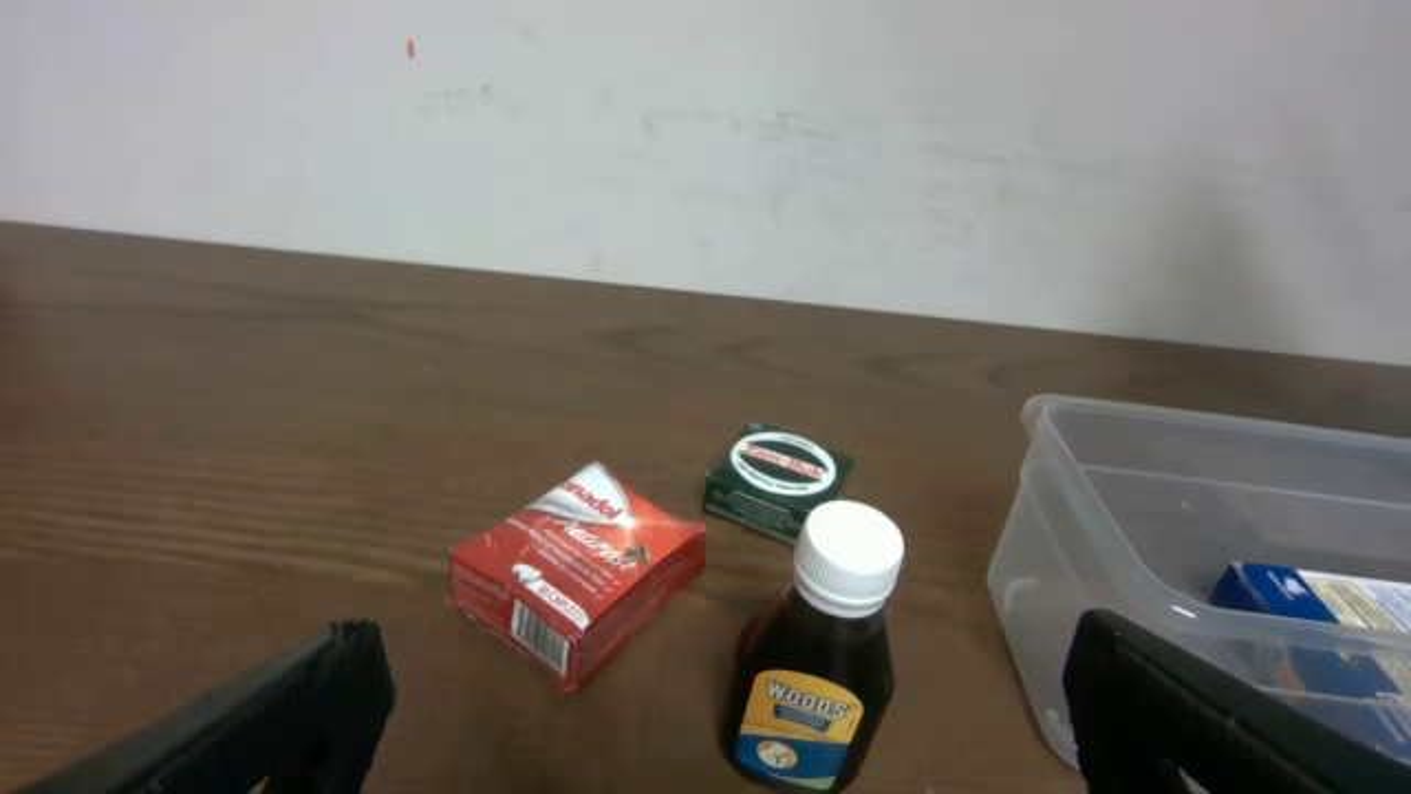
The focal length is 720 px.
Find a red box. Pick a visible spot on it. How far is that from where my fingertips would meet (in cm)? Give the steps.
Where the fingertips would meet: pixel (704, 651), depth ~ 9.5 cm
Red box: pixel (565, 576), depth ~ 28.1 cm
Forward = object depth - fingertip depth = 28.1 - 9.5 = 18.6 cm
Right of the fingertips ~ -5.7 cm
Down from the fingertips ~ 3.6 cm
Distance = sqrt(forward**2 + right**2 + down**2) = sqrt(18.6**2 + (-5.7)**2 + 3.6**2) = 19.8 cm
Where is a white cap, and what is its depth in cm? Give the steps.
Position in the image: (849, 550)
Opposite edges: (829, 614), (865, 505)
Size in the image = sqrt((865 - 829)**2 + (614 - 505)**2) = 115 px
Actual size ~ 3.4 cm
Distance = focal length * actual size / size in the image = 720 * 3.4 / 115 = 21.3 cm
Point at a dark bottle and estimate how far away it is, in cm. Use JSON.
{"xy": [810, 691], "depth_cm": 22.2}
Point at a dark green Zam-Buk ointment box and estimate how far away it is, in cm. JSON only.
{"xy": [781, 473], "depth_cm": 37.2}
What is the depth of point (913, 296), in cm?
62.1
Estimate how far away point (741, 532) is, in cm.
36.9
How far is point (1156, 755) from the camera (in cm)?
7.8
